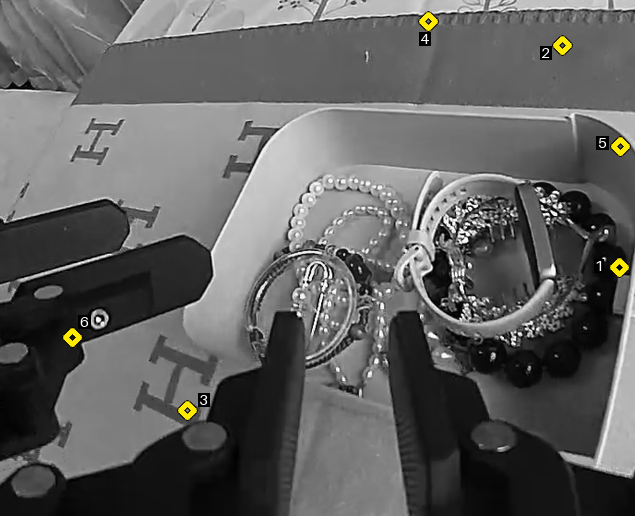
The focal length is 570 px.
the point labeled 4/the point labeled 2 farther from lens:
point labeled 4
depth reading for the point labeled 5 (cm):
19
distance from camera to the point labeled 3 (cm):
28
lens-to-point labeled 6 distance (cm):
12
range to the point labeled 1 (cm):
20
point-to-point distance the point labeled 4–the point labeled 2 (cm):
9
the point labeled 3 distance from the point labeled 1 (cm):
21
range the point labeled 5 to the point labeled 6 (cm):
20
